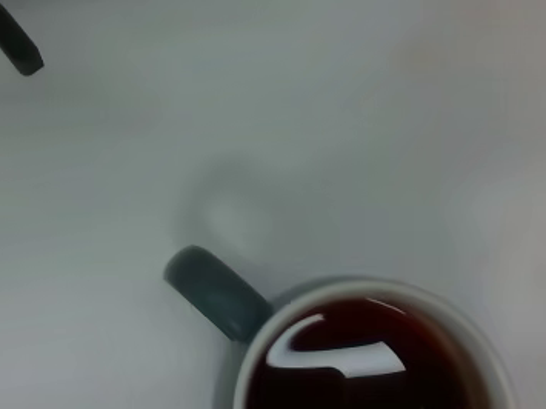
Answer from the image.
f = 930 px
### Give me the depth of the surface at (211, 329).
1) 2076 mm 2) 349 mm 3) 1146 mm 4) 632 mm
2) 349 mm

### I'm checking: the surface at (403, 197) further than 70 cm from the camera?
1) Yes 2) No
2) No

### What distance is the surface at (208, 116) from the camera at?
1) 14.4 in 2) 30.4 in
1) 14.4 in

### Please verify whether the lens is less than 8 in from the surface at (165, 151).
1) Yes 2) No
2) No

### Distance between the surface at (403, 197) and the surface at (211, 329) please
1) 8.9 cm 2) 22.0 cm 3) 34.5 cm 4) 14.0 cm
1) 8.9 cm

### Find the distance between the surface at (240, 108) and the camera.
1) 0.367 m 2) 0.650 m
1) 0.367 m

